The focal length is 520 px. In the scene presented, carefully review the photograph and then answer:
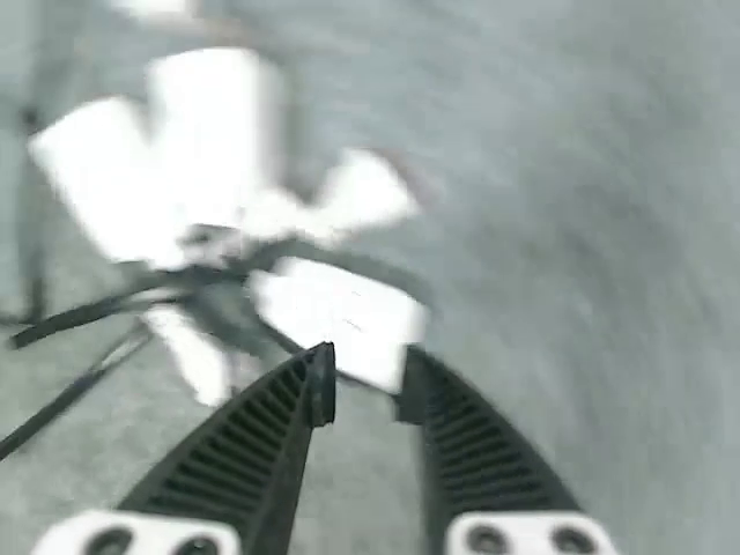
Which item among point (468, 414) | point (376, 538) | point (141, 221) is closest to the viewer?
point (468, 414)

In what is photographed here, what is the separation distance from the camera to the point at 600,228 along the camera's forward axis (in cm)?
21.6

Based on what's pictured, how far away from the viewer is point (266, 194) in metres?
0.186

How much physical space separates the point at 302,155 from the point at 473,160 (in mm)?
67

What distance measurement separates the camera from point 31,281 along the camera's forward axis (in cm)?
19.4

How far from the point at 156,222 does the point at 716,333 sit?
0.759 ft

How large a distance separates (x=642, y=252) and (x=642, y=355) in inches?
1.74

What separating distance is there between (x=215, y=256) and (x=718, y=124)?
20.9 cm

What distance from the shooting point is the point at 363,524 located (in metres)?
0.220

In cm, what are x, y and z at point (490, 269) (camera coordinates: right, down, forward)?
(4.5, -0.3, 21.3)

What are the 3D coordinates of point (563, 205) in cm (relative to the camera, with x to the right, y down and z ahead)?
(7.4, -3.0, 21.3)

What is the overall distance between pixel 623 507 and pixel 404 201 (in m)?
0.168

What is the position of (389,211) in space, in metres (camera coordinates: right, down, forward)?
(0.003, -0.025, 0.192)

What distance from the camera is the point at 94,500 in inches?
8.12

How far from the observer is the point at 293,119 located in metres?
0.198

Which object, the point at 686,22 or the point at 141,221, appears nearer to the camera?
the point at 141,221

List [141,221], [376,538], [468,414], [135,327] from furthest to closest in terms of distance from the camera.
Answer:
[376,538]
[135,327]
[141,221]
[468,414]

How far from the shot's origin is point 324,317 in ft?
0.621

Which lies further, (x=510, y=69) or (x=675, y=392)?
(x=675, y=392)

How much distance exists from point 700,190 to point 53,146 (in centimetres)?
24.7

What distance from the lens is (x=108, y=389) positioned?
202mm

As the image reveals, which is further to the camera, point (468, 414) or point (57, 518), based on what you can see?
point (57, 518)

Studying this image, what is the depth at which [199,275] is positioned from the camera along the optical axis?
0.200 meters
